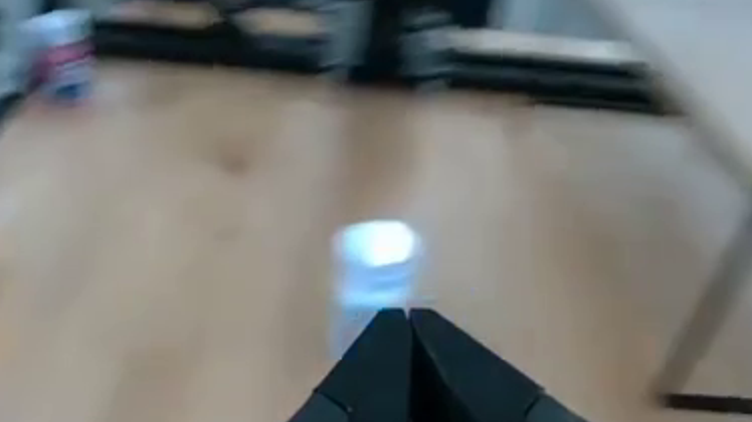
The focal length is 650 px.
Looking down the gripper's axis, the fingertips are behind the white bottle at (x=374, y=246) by 23.5 centimetres.
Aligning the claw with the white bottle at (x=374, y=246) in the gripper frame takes 0.9 centimetres right and 7.4 centimetres down.
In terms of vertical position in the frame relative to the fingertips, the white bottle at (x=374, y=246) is further up.
